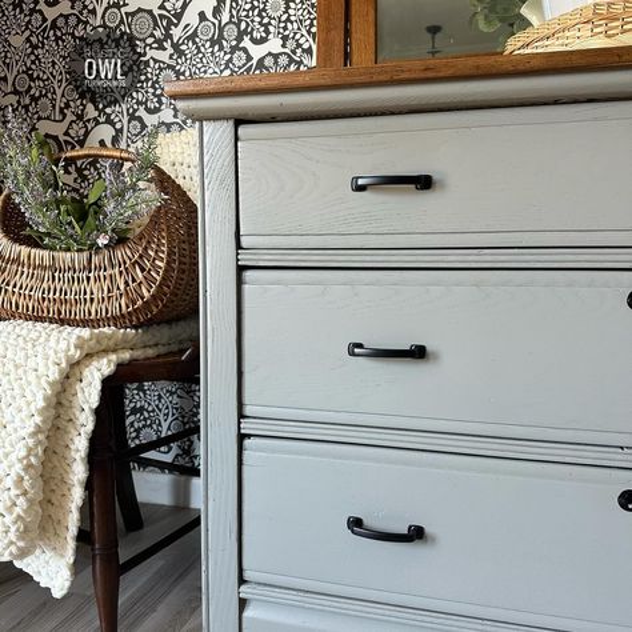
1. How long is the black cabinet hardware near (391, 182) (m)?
0.1 m
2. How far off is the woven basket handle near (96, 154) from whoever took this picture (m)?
1.7 m
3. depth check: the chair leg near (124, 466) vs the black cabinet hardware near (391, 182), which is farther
the chair leg
